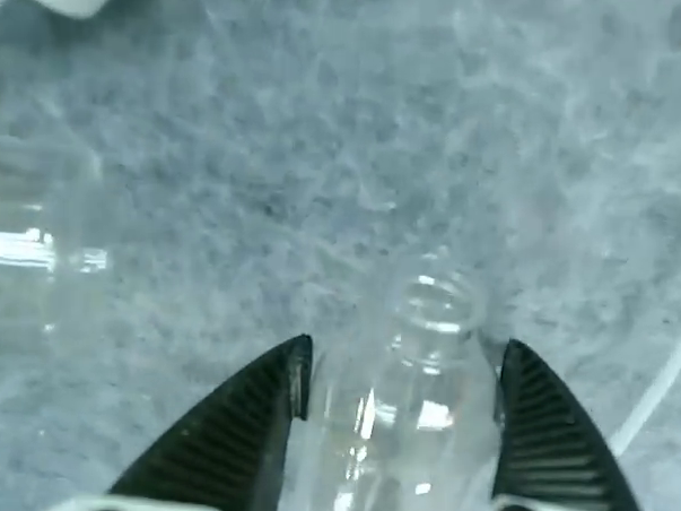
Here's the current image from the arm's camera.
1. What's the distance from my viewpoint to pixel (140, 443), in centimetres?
Somewhere near 15.9 centimetres.
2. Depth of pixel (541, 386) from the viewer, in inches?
It's roughly 4.0 inches from the lens.
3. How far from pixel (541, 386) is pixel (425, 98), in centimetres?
6.2 centimetres or so.
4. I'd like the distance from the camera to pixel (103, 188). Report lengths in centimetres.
Maybe 11.5 centimetres.
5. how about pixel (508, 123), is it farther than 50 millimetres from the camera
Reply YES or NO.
YES
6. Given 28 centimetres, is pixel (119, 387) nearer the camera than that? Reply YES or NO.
YES
